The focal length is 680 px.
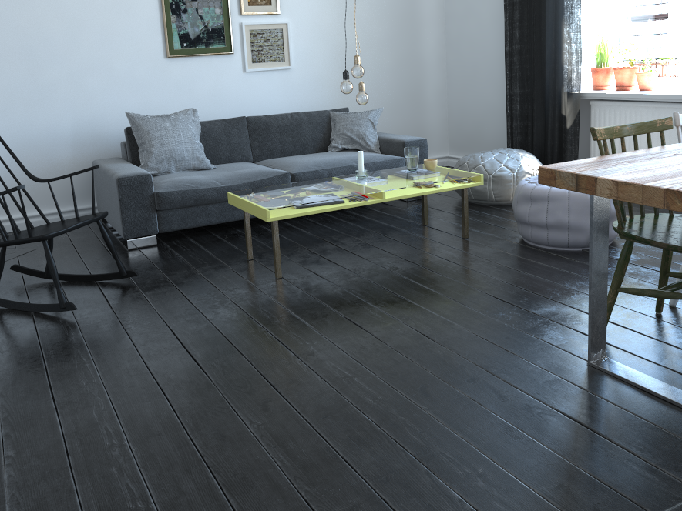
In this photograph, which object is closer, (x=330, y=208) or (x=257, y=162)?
(x=330, y=208)

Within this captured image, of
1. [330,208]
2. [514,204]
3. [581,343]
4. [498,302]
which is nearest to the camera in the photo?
[581,343]

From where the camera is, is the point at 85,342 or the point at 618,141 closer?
the point at 85,342

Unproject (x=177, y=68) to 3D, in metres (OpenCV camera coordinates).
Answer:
(-1.32, -1.50, 5.33)

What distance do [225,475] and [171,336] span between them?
3.60 feet

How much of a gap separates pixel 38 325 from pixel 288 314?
1158 mm

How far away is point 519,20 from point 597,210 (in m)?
3.53

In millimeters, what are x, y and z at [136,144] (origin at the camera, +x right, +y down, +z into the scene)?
(-1508, -820, 4937)

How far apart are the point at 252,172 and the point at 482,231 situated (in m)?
1.63

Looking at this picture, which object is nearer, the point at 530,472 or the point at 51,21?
the point at 530,472

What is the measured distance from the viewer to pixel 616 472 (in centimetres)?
190

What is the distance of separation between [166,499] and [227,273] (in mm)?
1965

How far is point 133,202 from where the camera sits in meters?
4.27

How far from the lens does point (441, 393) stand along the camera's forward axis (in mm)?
2355

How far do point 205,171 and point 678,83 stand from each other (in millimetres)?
3544

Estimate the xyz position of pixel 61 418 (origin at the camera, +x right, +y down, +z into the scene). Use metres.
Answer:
(-0.94, 0.54, 2.33)

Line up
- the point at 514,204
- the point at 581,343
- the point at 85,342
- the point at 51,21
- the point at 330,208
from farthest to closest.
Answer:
the point at 51,21 > the point at 514,204 > the point at 330,208 > the point at 85,342 > the point at 581,343

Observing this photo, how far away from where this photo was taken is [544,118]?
5389 millimetres

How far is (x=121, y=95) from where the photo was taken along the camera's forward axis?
5173mm

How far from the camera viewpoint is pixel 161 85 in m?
5.30

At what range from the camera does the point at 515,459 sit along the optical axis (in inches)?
77.8

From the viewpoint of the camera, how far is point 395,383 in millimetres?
2440

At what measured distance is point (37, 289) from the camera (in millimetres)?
3676
